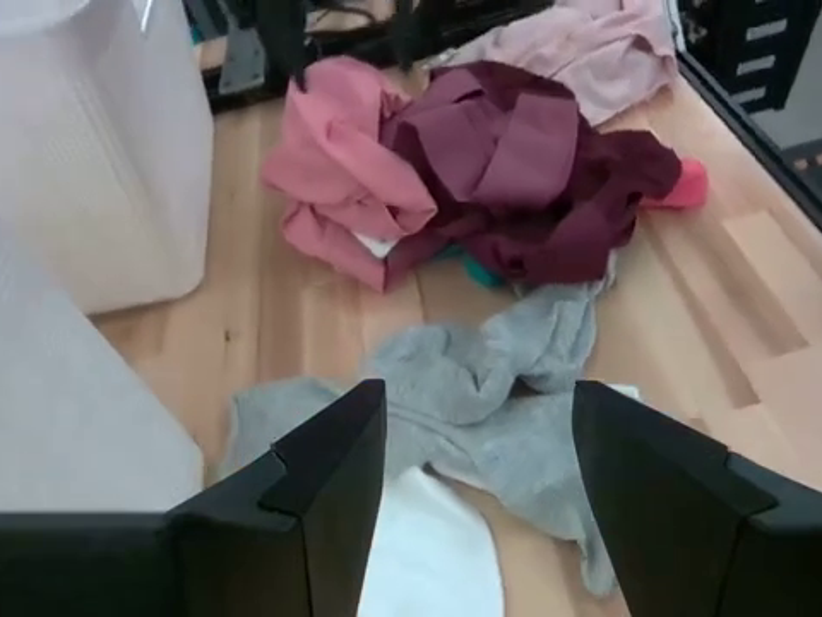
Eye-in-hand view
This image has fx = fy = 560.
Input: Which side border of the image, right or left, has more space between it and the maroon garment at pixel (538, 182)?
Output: left
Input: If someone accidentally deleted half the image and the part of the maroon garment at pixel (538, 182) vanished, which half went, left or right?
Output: right
